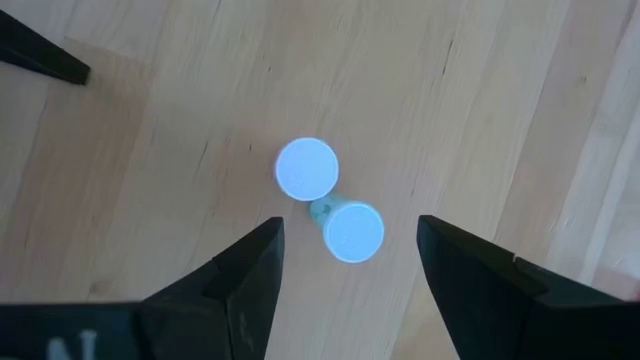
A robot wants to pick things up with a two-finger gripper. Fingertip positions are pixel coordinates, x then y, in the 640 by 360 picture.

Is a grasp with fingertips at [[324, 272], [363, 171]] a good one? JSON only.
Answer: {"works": true}

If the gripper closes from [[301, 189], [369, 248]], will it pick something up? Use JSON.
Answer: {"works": false, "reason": "blocked"}

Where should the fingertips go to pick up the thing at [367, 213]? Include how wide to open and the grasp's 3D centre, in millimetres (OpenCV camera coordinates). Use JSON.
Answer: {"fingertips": [[308, 258], [363, 181]], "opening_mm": 48, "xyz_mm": [9, 21, 164]}

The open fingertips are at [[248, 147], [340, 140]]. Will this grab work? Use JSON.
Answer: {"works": true}

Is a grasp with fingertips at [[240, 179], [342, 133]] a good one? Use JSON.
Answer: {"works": true}

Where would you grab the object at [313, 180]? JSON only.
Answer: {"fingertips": [[249, 194], [339, 136]]}

